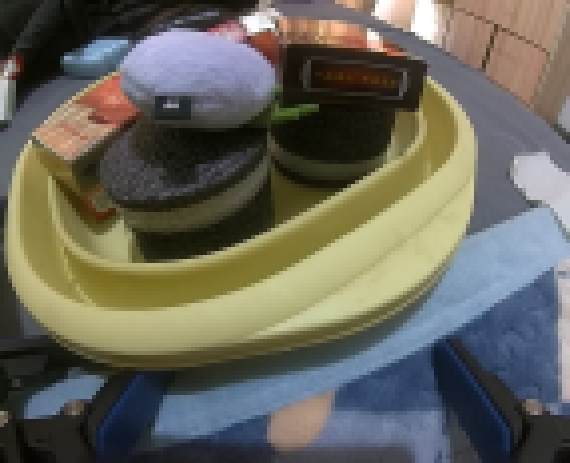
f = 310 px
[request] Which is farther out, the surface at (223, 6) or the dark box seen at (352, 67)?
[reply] surface at (223, 6)
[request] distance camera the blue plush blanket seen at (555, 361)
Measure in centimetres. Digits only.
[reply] 9.1
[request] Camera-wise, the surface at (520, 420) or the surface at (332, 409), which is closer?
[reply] surface at (520, 420)
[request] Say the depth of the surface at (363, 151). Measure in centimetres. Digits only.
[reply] 12.4
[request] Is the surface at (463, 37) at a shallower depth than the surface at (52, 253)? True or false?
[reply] False
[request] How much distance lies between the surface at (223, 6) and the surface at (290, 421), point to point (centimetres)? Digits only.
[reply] 51.6
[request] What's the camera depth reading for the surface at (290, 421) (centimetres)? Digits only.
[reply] 8.7
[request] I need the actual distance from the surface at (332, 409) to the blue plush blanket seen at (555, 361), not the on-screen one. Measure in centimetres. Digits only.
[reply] 10.3
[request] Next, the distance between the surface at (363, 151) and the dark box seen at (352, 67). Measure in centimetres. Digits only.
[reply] 3.8
